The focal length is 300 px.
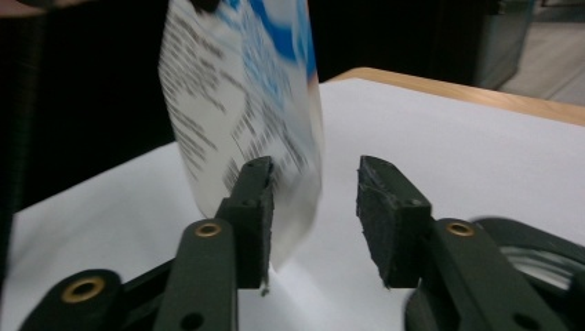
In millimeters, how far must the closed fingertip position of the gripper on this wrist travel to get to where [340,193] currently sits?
168

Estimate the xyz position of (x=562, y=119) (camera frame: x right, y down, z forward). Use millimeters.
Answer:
(304, -53, 334)

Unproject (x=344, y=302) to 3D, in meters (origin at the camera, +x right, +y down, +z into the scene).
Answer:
(0.034, 0.088, 0.192)

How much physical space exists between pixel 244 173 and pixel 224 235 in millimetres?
27

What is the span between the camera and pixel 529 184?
9.50 inches

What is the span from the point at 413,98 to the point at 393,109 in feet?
0.129

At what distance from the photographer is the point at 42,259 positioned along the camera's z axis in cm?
28.0

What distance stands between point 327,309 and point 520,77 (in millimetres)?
2188

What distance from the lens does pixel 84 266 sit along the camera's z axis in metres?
0.262

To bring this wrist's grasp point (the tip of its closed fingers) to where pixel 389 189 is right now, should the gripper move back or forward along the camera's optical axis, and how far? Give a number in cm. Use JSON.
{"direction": "back", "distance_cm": 3.2}

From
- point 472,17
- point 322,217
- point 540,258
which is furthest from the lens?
point 472,17

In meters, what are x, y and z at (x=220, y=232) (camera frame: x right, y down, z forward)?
(-0.017, 0.016, 0.070)

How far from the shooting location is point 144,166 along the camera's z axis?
0.387 meters

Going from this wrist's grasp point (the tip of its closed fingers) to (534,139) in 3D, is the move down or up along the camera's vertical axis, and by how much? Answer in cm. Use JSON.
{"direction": "up", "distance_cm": 3.4}

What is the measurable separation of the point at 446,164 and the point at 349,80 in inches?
10.18

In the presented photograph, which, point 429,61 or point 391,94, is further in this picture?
point 429,61

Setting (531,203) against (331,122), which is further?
(331,122)

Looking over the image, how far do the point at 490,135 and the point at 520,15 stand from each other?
1.720 meters

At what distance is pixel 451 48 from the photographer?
1273 millimetres

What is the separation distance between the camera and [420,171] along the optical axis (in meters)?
0.279

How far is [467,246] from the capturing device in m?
0.064

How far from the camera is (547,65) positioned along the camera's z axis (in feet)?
6.104

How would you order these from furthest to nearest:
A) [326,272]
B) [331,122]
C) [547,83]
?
[547,83] > [331,122] > [326,272]

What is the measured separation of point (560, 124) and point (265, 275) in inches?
14.06

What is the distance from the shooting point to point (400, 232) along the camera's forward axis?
73mm

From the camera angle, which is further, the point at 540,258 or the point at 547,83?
the point at 547,83

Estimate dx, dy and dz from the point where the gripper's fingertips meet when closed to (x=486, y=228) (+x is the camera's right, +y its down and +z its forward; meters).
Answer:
(0.070, 0.017, 0.009)
